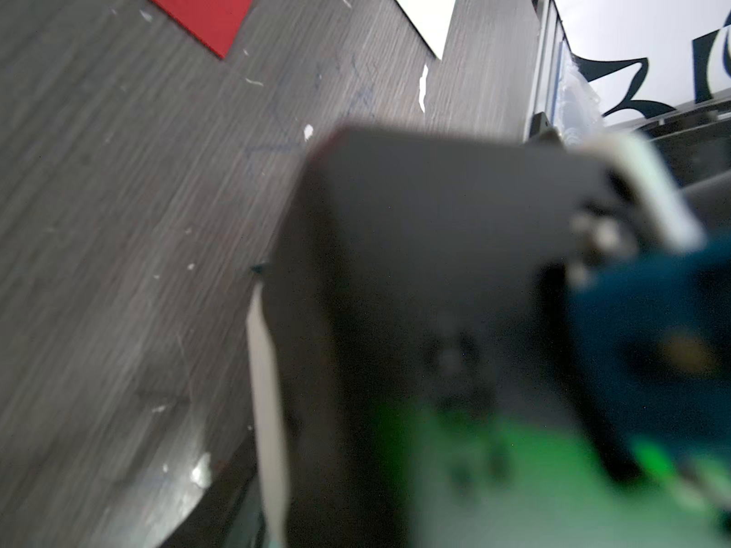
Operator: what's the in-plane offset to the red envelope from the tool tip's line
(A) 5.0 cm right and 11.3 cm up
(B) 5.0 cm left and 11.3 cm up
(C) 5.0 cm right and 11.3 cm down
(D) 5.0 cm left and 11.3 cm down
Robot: B
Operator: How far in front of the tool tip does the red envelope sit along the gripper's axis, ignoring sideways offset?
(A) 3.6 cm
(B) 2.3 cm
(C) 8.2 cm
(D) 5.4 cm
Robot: C
